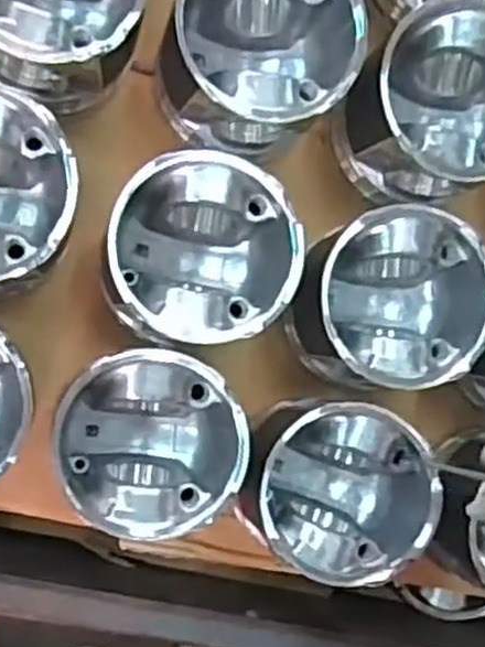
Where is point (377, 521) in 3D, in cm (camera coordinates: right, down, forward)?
(7.4, 10.9, 44.9)

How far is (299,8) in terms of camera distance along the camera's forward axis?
1.424ft

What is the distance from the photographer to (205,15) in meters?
0.442

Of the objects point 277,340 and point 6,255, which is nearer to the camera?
point 6,255

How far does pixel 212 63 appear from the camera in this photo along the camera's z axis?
458 millimetres

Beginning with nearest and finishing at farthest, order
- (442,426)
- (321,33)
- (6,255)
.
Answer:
(6,255) < (321,33) < (442,426)

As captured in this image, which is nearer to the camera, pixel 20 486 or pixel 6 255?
pixel 6 255

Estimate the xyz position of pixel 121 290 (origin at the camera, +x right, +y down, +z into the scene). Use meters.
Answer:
(-0.057, -0.015, 0.386)

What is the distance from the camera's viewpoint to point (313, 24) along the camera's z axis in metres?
0.455

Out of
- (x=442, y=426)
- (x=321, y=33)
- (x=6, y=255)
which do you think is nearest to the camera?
(x=6, y=255)

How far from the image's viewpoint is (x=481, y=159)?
451 millimetres

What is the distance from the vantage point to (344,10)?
0.435 meters

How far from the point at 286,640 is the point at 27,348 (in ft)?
0.745

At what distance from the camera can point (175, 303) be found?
1.325 feet

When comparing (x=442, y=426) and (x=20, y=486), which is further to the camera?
(x=442, y=426)

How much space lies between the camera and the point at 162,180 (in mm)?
410

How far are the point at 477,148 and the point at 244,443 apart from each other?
202 mm

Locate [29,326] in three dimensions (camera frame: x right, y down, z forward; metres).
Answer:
(-0.121, 0.002, 0.460)

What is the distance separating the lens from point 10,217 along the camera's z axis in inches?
16.94

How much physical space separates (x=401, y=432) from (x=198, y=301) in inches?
4.83

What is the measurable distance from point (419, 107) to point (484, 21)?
0.055 meters

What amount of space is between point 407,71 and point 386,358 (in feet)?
0.515

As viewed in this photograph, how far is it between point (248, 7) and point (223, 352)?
7.24 inches
